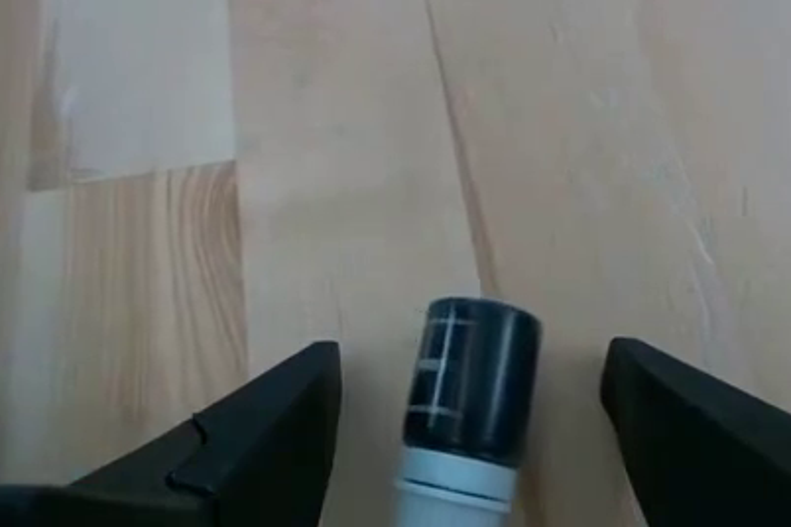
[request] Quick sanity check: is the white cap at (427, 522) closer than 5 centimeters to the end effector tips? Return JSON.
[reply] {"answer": true}
